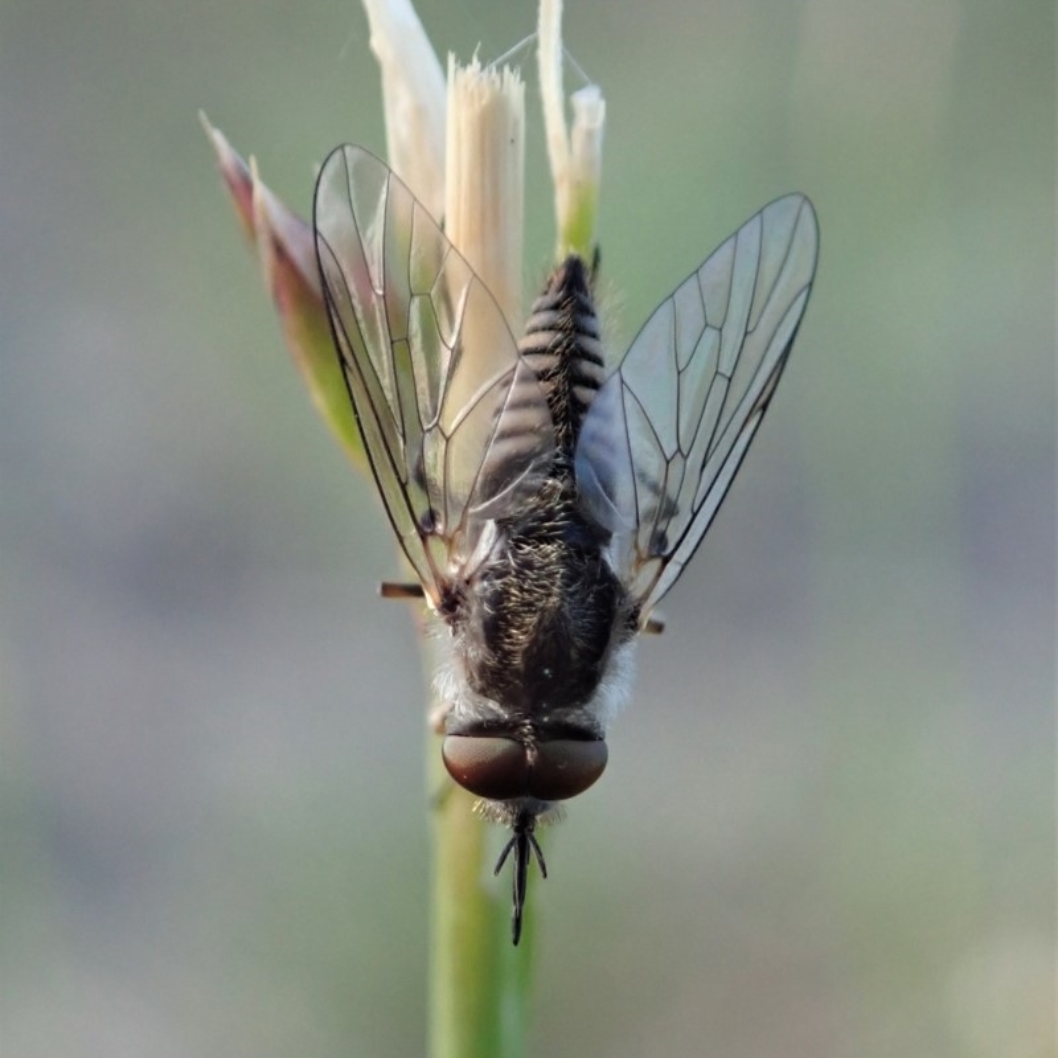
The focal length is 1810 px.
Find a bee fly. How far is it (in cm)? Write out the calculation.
Location: (546, 464)
Edge pixels: (513, 934), (566, 259)
Apparent size = √((566 - 513)² + (934 - 259)²) = 677 px
Real size ≈ 1.0 cm
Distance = focal length · real size / apparent size = 1810 · 1.0 / 677 = 2.7 cm
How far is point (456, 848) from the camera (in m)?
0.023
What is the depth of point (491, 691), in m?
0.026
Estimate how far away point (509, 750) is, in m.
0.025
